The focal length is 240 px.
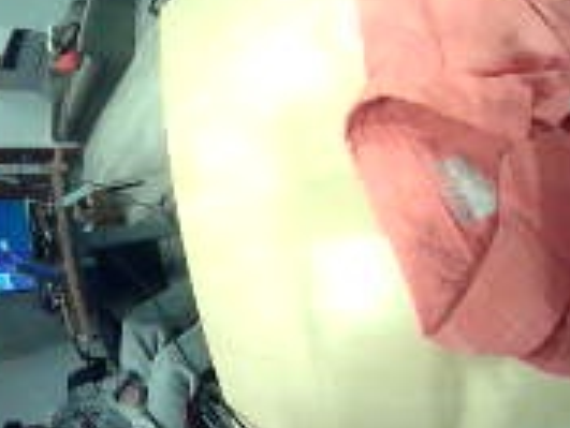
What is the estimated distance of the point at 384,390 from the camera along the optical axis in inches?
6.43

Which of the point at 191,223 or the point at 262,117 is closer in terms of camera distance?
the point at 262,117

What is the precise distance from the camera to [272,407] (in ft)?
0.76

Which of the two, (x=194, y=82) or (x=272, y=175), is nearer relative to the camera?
(x=272, y=175)

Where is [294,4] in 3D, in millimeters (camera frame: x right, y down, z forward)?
(12, -199, 185)

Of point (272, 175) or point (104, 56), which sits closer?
point (272, 175)

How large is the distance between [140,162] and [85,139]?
2.32 m

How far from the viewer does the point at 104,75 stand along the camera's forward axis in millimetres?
2037

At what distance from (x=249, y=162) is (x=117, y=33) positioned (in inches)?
116.82

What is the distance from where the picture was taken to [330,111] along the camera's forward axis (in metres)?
0.18

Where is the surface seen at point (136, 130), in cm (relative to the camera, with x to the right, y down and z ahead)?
(-136.4, -79.5, 193.7)

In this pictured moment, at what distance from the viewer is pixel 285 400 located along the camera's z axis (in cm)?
22.1

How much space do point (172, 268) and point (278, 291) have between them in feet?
5.65

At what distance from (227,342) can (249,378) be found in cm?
5.1

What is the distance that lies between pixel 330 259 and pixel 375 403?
0.14m

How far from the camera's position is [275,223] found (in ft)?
0.70

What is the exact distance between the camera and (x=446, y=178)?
0.13m

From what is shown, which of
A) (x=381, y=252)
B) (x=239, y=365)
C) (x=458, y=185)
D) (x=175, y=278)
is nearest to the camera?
(x=458, y=185)

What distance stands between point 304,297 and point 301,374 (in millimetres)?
85

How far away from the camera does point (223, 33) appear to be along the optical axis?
0.773 ft

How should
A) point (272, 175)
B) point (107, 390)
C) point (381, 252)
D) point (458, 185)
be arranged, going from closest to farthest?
point (458, 185) → point (381, 252) → point (272, 175) → point (107, 390)

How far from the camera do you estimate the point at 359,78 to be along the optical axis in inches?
6.44

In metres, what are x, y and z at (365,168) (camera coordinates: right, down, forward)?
(0.053, -0.030, 0.153)
